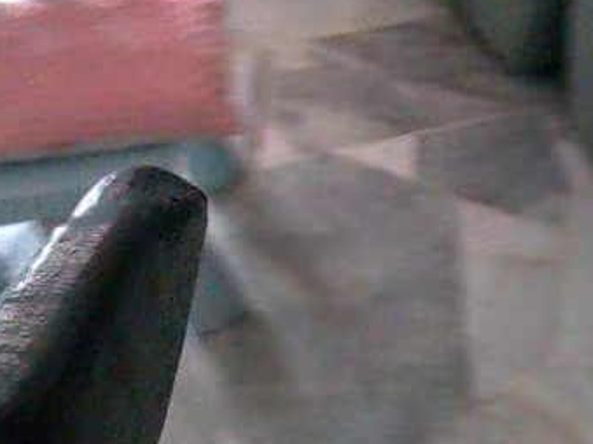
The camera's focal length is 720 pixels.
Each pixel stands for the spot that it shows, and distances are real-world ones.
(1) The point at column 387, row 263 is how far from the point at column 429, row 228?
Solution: 8 centimeters
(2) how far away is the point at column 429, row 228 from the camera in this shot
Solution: 98 centimeters
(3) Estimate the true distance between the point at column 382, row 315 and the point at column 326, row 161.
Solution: 29 centimeters
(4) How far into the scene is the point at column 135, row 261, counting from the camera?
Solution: 8 centimeters
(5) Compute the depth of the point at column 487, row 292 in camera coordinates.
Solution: 91 centimeters
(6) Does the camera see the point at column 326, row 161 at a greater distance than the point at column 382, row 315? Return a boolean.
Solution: true
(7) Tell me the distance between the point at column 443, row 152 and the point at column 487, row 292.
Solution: 26 centimeters
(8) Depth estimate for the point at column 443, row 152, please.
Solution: 107 centimeters
